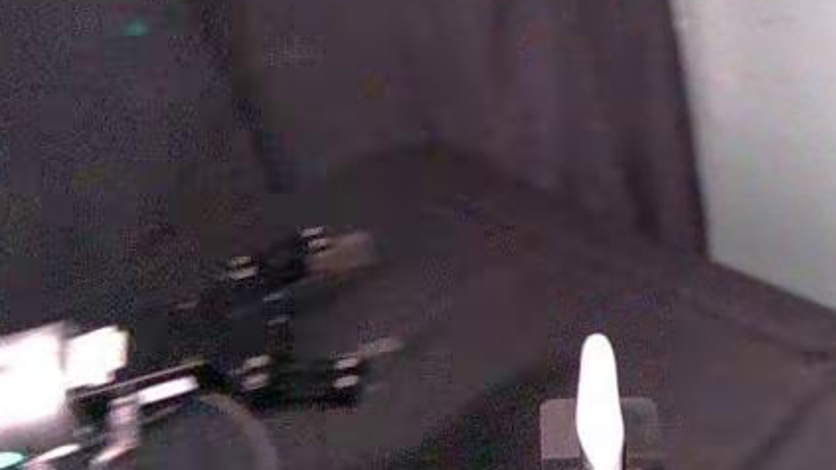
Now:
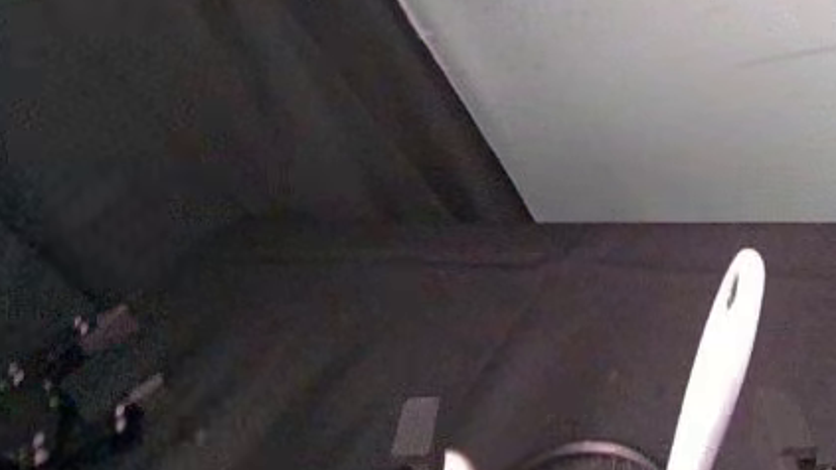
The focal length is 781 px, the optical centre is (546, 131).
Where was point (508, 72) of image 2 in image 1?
[758, 95]
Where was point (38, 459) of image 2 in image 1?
[253, 381]
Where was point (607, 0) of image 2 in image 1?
out of view
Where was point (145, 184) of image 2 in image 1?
[357, 75]
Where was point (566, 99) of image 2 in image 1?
[811, 147]
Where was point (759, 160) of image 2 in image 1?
out of view
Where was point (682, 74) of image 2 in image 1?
out of view
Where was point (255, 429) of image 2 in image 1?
[439, 403]
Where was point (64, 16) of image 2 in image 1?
out of view
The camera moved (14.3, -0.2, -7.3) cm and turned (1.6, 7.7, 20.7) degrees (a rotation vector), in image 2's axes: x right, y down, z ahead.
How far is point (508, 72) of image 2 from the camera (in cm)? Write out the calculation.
In image 1: (758, 95)
Lens distortion: small
Corrected for the turn = (758, 95) rotated by (-1.6, -7.7, -20.7) degrees = (629, 65)
Shift in x = 629 − 508 = 121 px
Pixels from centre = 629 − 546 = 83 px
Depth = (focal length × move right − pixels from centre × move ahead) / shift = (781 × 14.3 − 83 × (-7.3)) / 121 = (11168.3 − (-605.9)) / 121 = 11774.2 / 121 = 97.3 cm
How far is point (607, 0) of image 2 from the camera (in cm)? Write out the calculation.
In image 1: out of view, so can't triangulate
Estimated depth ≈ 82.3 cm
